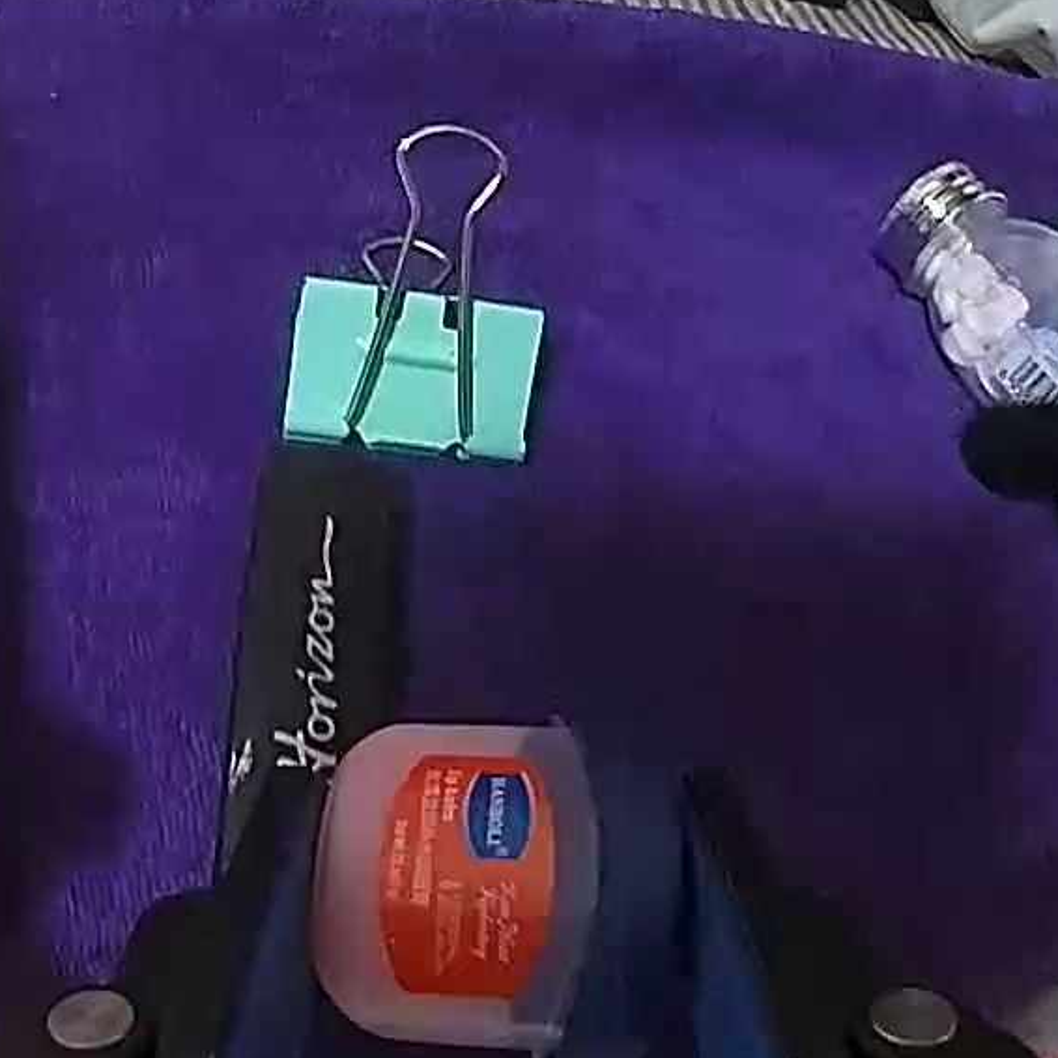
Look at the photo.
Working up from the photo's lower edge, would the black bar be met later than the teal binder clip? Answer in JSON.

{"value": "no"}

Which side should I shove the black bar from, left or right, so it slides out of the frame across the more distant side edge? Answer in JSON.

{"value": "left"}

In photo terms, if a rope tied to the purple towel at (68, 260) is pulled leftwards, does the purple towel at (68, 260) move away from the centre or toward the centre? Answer in JSON.

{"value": "away from the centre"}

